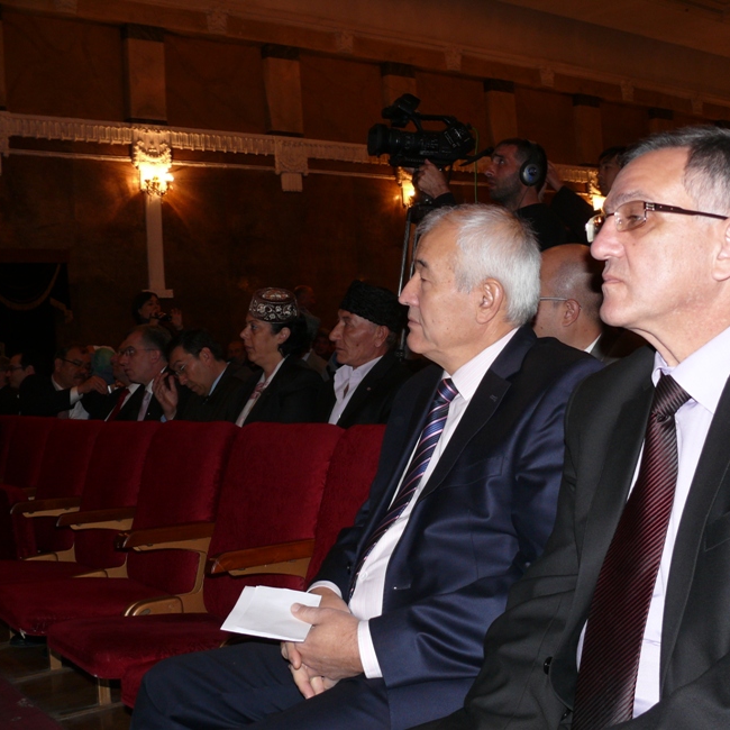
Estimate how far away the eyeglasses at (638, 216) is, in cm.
112.6
